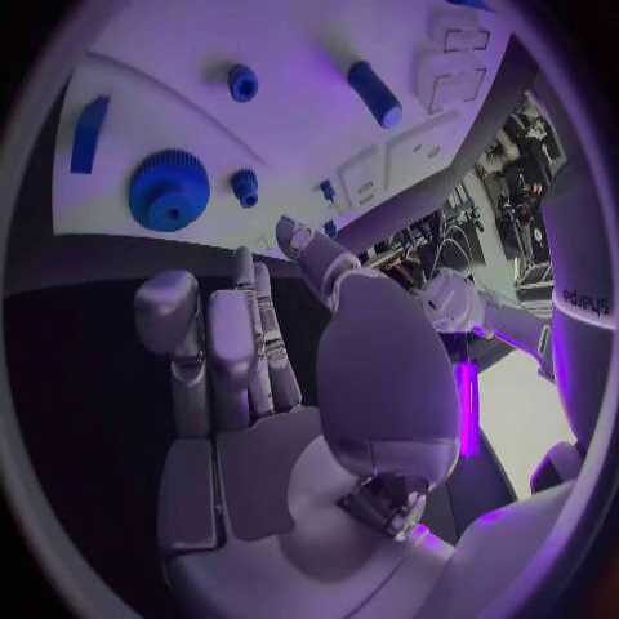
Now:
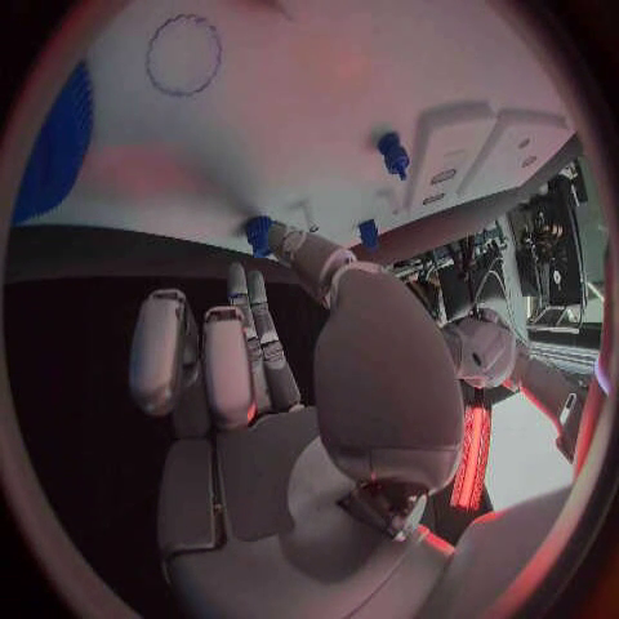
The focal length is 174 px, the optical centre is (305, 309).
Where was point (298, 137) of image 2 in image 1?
[281, 195]
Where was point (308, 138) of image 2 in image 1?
[286, 195]
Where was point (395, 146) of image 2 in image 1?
[327, 186]
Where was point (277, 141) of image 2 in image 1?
[273, 199]
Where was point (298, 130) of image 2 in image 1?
[281, 193]
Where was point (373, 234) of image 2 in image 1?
[332, 229]
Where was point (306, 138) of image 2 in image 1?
[285, 195]
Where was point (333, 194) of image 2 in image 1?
[302, 213]
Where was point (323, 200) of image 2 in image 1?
[297, 217]
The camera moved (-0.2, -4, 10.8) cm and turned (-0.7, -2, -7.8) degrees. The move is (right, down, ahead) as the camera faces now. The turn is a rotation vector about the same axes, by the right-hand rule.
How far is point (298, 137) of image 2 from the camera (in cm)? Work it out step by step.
Same point in image 1: (281, 195)
Lens distortion: too large to triangulate
Estimated depth ≈ 6.7 cm
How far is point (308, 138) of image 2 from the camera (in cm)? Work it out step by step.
Same point in image 1: (286, 195)
Lens distortion: too large to triangulate
Estimated depth ≈ 6.9 cm
